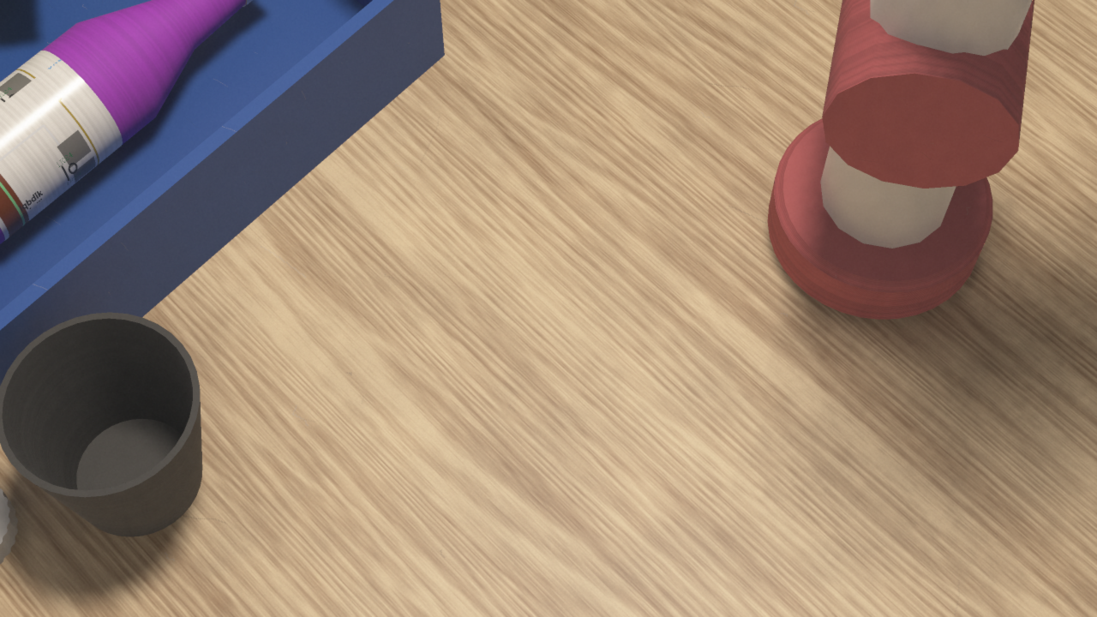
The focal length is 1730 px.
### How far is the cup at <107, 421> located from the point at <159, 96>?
16.9 cm or so.

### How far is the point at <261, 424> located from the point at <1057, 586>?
37.4 cm or so.

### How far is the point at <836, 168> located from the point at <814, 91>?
11.7 cm or so.

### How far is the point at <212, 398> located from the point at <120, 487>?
11.4 cm or so.

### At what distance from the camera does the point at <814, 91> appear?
It's 90.8 cm away.

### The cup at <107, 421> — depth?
Roughly 80.8 cm.

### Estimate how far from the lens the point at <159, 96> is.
86.5 cm from the camera.

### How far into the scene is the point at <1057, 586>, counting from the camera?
The camera is 78.1 cm from the point at <1057, 586>.

